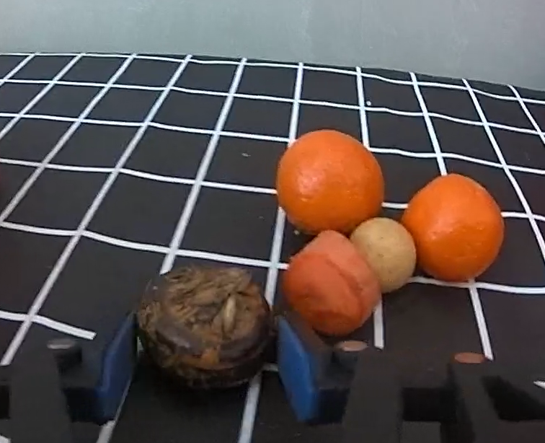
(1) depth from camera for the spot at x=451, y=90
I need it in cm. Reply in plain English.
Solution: The picture puts the spot at x=451, y=90 at a depth of 34 centimetres.
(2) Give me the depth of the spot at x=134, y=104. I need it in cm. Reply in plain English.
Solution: Measured from the camera, the spot at x=134, y=104 is 30 centimetres away.
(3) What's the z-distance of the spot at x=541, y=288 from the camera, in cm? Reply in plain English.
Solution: Seen from the camera, the spot at x=541, y=288 lies at a depth of 20 centimetres.
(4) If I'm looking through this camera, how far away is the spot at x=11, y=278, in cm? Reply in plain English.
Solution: The z-distance from the camera to the spot at x=11, y=278 is 18 centimetres.
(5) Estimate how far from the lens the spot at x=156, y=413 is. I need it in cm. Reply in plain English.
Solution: Relative to the camera, the spot at x=156, y=413 sits at a depth of 15 centimetres.
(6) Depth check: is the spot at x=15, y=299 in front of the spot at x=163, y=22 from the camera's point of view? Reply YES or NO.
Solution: YES
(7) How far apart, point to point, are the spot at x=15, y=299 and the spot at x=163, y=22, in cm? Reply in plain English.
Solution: The distance of the spot at x=15, y=299 from the spot at x=163, y=22 is about 28 centimetres.
